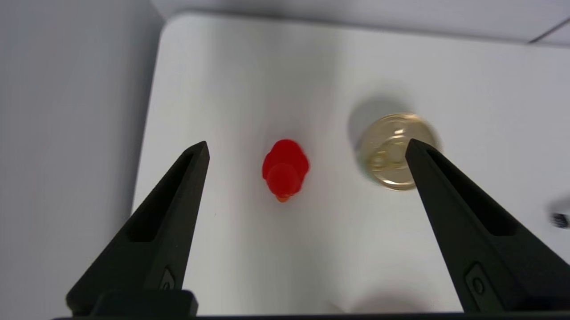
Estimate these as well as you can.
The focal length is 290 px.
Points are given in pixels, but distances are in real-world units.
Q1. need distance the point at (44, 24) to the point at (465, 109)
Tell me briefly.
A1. 34.7 centimetres

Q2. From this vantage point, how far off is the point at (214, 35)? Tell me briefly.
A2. About 29.9 centimetres from the camera.

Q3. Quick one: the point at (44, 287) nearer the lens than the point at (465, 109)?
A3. Yes.

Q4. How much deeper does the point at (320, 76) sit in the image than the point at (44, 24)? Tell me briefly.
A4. Something like 11.3 centimetres.

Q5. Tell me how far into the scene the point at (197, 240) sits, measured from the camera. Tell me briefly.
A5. Estimated at 27.5 centimetres.

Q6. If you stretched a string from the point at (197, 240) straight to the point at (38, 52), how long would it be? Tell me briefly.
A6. I get 18.6 centimetres.

